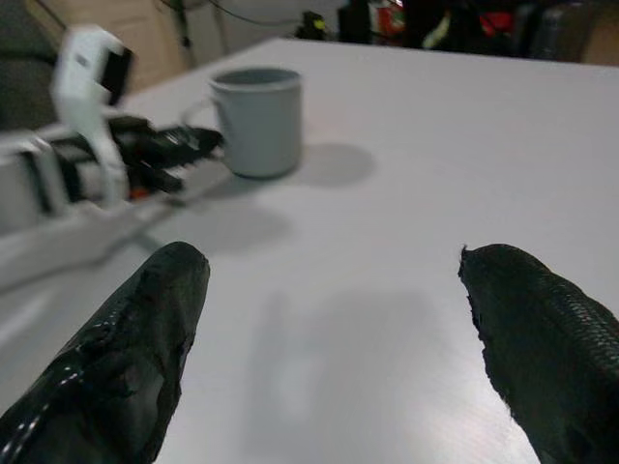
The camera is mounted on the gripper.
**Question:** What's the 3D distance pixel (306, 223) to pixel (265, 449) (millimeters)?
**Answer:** About 159 millimeters.

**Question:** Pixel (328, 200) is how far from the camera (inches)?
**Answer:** Approximately 12.2 inches.

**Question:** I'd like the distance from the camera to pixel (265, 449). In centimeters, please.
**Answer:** The camera is 16.1 centimeters from pixel (265, 449).

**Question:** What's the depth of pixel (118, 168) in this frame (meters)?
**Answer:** It's 0.242 meters away.

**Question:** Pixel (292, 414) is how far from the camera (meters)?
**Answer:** About 0.173 meters.

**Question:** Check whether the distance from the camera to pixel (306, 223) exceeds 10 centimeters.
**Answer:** yes

